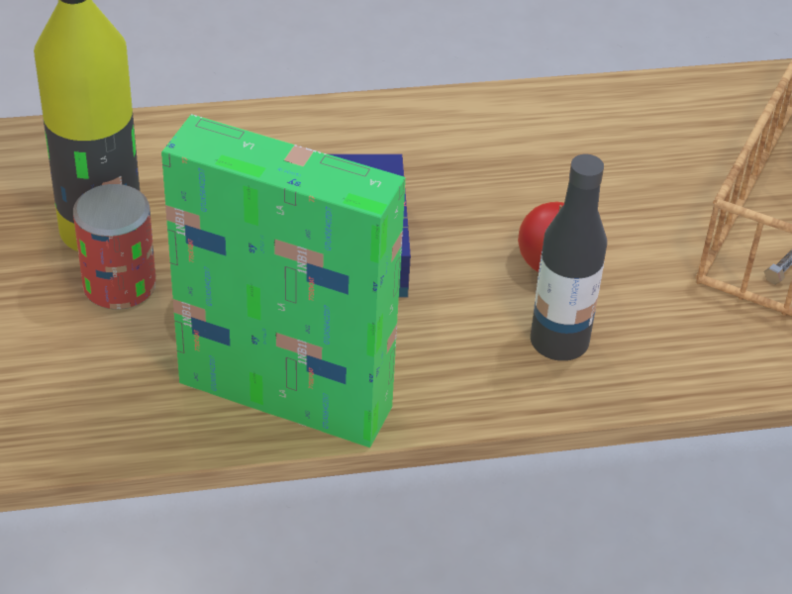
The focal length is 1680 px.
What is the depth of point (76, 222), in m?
1.628
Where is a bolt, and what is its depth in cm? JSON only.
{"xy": [778, 269], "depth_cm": 174.6}
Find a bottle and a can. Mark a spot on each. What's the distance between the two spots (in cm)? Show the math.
Bottle: at (571, 267), depth: about 157.8 cm
Can: at (115, 246), depth: about 162.7 cm
Gap in the image plane: about 43.6 cm
Depth gap = 162.7 - 157.8 = 4.9 cm
Straight-line distance = sqrt(gap in the image plane^2 + depth gap^2) = sqrt(43.6^2 + 4.9^2) = 43.9 cm
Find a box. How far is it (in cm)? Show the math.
Location: (284, 276)
Edges: (171, 274), (398, 287)
Size in pixels = sqrt((398 - 171)^2 + (287 - 274)^2) = 227 px
Actual size: about 20.8 cm
Depth = focal length * actual size / size in pixels = 1680 * 20.8 / 227 = 153.9 cm
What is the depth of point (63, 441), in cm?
157.4
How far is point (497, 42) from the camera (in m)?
3.542
